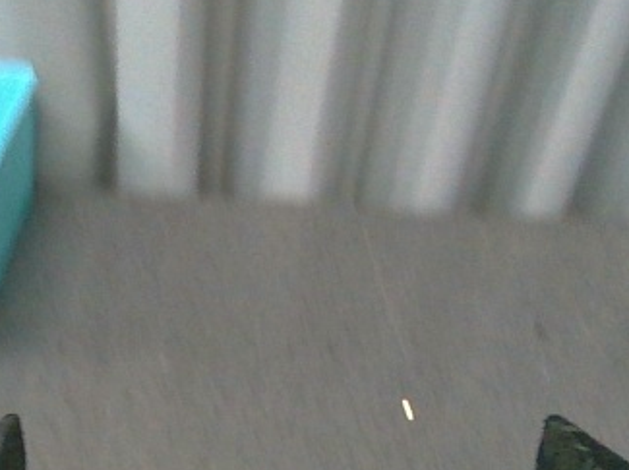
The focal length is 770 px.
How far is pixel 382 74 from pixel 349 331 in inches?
9.22

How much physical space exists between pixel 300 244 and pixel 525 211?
0.212m

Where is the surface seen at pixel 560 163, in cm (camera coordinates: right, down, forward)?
(19.7, -5.8, 66.1)

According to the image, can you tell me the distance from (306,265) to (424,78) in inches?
7.22

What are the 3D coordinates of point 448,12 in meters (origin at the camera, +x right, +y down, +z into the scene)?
(0.098, -0.167, 0.602)

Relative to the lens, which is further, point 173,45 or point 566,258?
point 566,258

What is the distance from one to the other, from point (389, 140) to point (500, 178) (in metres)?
0.106

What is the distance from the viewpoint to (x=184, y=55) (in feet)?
1.886

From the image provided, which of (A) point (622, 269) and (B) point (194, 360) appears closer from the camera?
(B) point (194, 360)

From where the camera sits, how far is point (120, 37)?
0.571 m

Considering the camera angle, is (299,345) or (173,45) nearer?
(299,345)

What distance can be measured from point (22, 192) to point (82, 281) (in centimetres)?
9.3

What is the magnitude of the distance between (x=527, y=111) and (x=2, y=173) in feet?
1.389

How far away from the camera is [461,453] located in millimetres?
451

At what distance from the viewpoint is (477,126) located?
0.649 meters

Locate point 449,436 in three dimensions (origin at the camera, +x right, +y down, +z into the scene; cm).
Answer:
(7.8, 11.8, 46.1)

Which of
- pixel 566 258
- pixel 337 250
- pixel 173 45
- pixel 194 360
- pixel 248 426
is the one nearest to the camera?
pixel 248 426

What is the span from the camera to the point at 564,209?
70.0 centimetres

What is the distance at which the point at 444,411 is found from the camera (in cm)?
47.7

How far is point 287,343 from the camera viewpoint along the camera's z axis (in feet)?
1.651

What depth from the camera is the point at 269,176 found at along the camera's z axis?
659 mm

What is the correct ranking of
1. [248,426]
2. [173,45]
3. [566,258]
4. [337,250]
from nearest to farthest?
1. [248,426]
2. [173,45]
3. [337,250]
4. [566,258]

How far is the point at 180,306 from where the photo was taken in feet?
1.699
